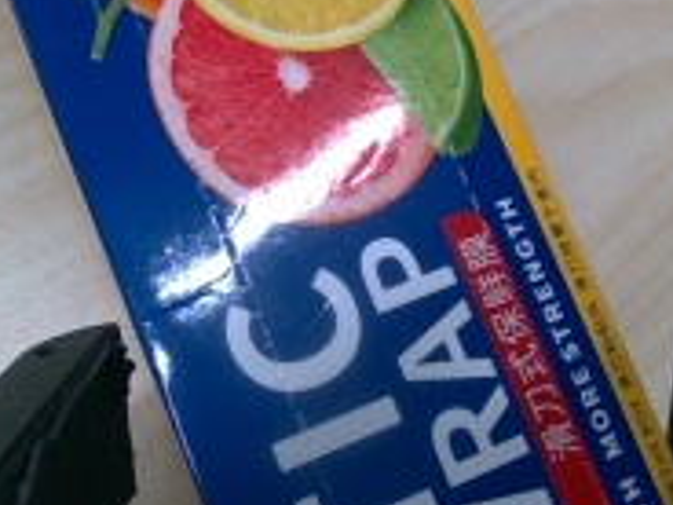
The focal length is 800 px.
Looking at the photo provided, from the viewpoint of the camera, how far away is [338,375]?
8.4cm

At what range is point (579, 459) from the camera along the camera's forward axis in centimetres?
8.5

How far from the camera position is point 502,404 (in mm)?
86

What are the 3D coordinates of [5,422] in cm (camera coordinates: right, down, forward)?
(-3.1, 1.6, 7.1)

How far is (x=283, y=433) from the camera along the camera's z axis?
8.1 centimetres

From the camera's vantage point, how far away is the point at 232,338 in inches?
3.30

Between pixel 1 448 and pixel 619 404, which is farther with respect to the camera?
pixel 619 404

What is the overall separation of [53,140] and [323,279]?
0.229ft

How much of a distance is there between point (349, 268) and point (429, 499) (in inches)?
1.03

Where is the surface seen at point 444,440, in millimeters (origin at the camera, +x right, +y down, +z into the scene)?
(11, 20, 83)

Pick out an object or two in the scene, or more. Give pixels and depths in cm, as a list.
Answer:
- plastic wrap box (371, 393): 8.4 cm

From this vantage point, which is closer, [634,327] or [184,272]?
[184,272]

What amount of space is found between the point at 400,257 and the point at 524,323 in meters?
0.016

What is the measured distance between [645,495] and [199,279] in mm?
52

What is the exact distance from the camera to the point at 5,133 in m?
0.133

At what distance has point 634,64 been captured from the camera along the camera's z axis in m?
0.167

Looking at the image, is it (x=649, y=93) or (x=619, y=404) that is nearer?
(x=619, y=404)

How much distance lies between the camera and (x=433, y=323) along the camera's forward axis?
8.7 centimetres
